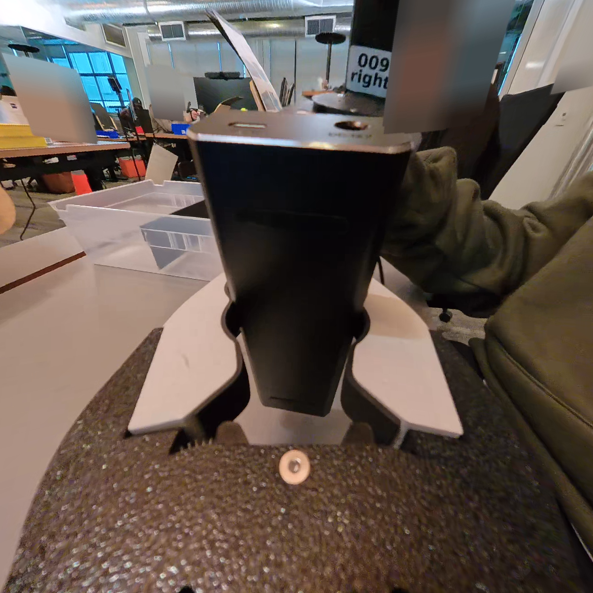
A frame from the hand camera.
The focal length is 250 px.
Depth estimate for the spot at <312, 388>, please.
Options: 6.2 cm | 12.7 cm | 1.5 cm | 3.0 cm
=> 12.7 cm
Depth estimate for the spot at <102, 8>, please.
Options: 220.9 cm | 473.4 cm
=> 473.4 cm
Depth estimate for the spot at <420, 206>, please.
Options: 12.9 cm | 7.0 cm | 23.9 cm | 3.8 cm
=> 23.9 cm
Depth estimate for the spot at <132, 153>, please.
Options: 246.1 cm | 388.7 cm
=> 388.7 cm
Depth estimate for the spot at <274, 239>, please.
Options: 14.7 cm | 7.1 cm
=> 7.1 cm
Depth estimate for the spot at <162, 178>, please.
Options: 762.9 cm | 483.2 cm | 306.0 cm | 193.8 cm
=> 306.0 cm
